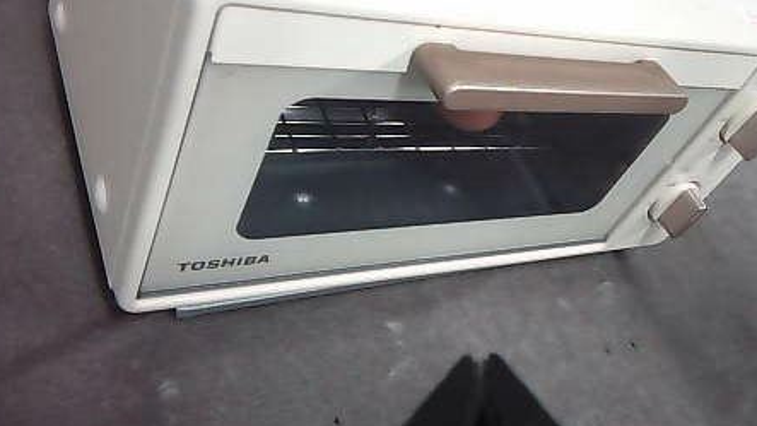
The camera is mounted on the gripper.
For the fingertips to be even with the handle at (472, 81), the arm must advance 17.4 centimeters.
